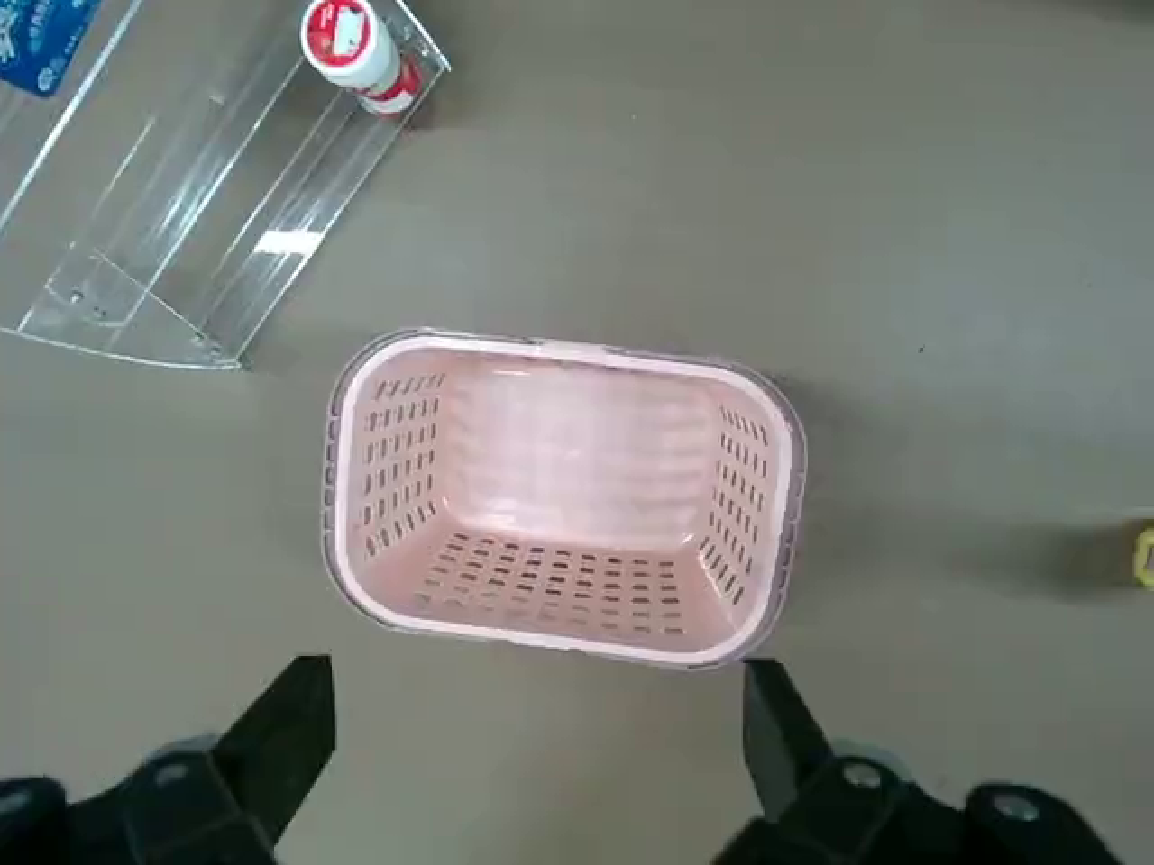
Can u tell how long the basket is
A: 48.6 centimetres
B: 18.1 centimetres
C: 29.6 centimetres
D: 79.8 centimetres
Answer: C: 29.6 centimetres
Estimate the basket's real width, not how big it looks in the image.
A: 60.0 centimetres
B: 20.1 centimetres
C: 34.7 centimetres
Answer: B: 20.1 centimetres
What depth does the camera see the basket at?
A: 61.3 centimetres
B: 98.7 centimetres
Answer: A: 61.3 centimetres
